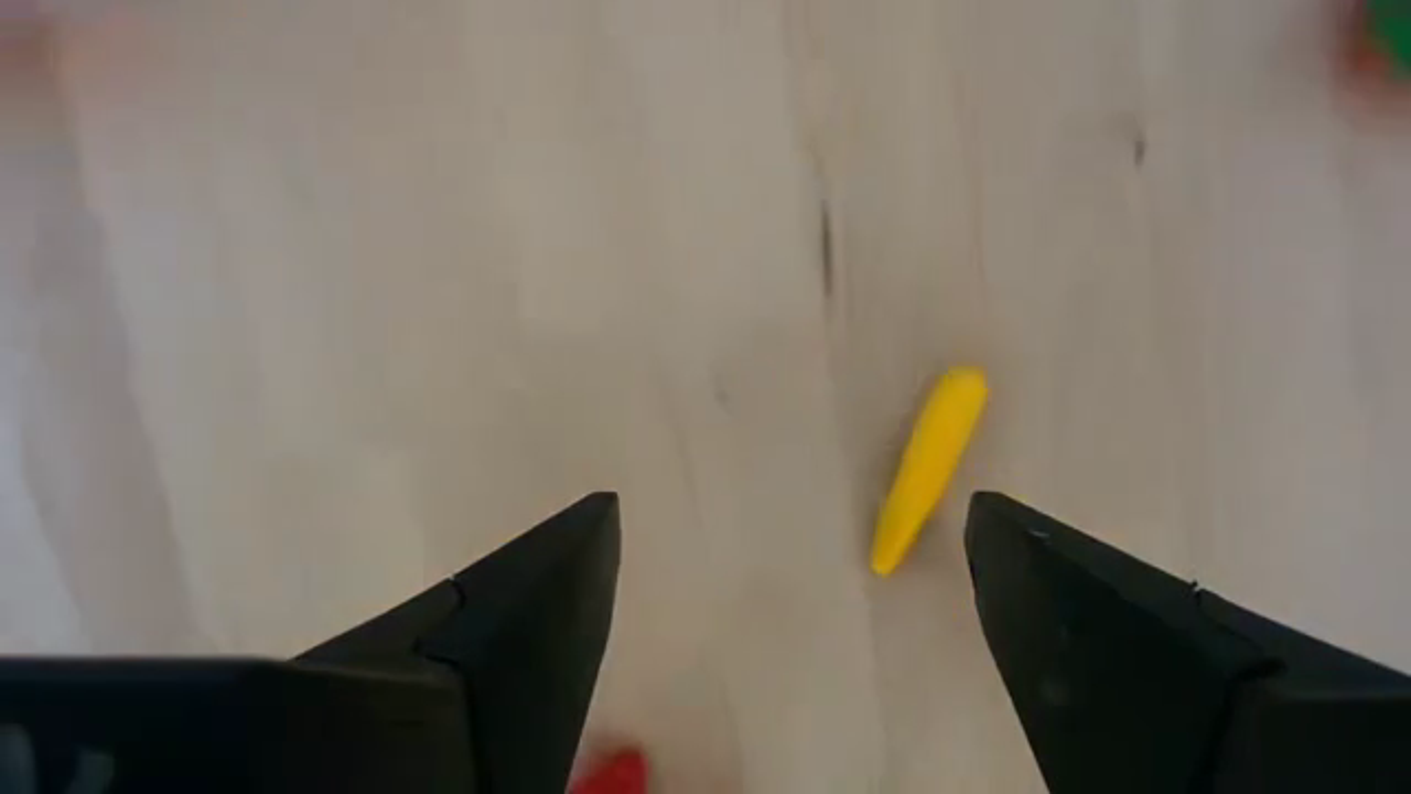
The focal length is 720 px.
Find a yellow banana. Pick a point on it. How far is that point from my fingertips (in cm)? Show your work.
Where the fingertips would meet: at (778, 528), depth ≈ 11.0 cm
Yellow banana: at (927, 468), depth ≈ 20.8 cm
Ahead = object depth - fingertip depth = 20.8 - 11.0 = 9.8 cm
Right of the fingertips ≈ 5.3 cm
Down from the fingertips ≈ 0.0 cm
Distance = √(ahead² + right² + down²) = √(9.8² + 5.3² + 0.0²) = 11.1 cm
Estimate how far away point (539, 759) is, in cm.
7.4
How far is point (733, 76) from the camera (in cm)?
20.9
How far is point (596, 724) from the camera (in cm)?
24.0
